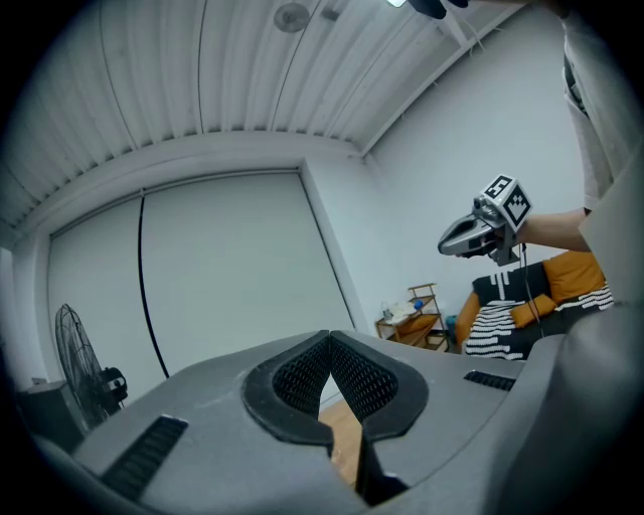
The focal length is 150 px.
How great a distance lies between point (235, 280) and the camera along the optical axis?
3.710 ft

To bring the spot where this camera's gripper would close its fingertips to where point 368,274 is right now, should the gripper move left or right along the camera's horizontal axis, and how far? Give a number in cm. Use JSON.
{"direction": "right", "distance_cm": 42.2}

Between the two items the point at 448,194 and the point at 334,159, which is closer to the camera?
the point at 448,194

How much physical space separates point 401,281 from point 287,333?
1.34m

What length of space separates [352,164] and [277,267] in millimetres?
1654

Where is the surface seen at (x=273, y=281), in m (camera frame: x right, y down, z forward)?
(-0.446, 0.206, 1.263)

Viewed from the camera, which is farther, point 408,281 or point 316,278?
point 408,281

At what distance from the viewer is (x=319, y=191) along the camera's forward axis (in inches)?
58.37

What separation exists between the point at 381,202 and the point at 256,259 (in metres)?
1.65

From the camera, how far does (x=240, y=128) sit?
115.7cm

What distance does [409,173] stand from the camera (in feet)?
5.13

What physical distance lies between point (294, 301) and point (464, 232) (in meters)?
1.27

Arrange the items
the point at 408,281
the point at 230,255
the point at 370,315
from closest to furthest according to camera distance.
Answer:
the point at 230,255 → the point at 370,315 → the point at 408,281

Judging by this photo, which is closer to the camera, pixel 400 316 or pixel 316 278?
pixel 400 316

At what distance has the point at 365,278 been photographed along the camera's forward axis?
142.5 cm

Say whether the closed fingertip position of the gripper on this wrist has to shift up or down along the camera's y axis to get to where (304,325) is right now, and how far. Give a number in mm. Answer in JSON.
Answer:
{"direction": "down", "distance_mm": 551}

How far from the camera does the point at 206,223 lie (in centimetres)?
112.1

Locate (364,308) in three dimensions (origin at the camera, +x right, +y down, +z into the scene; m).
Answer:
(0.366, 0.470, 1.334)

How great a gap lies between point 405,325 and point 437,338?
520mm

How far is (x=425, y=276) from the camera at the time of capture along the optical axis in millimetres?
1704

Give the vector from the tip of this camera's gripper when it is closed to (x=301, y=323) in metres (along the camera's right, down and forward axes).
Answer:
(-0.215, 0.529, 1.156)

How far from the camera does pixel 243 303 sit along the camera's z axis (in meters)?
1.11

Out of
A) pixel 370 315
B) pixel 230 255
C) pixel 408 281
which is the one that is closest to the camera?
pixel 230 255

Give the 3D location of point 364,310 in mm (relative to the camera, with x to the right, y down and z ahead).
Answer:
(365, 487, 1327)

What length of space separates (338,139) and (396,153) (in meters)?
0.80

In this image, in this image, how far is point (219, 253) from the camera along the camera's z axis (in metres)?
1.12

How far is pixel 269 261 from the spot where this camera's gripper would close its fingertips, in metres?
1.28
